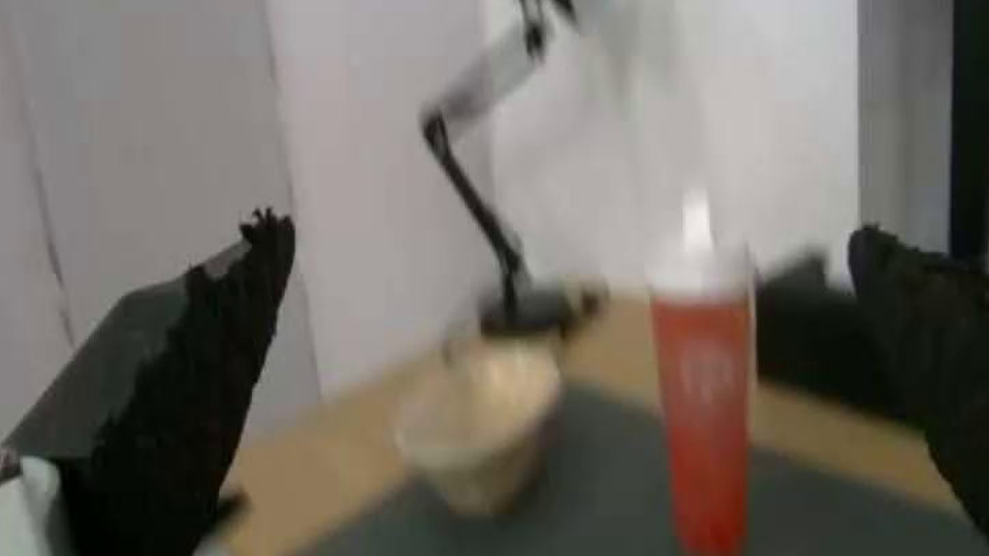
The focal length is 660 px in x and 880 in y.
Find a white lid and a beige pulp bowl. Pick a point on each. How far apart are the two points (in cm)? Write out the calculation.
White lid: at (692, 266), depth ≈ 48.5 cm
Beige pulp bowl: at (470, 423), depth ≈ 69.9 cm
Gap across the image ≈ 22.0 cm
Depth gap = 69.9 - 48.5 = 21.4 cm
Distance = √(gap across the image² + depth gap²) = √(22.0² + 21.4²) = 30.7 cm
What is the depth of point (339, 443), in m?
0.764
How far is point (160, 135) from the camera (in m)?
1.050
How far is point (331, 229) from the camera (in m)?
1.248
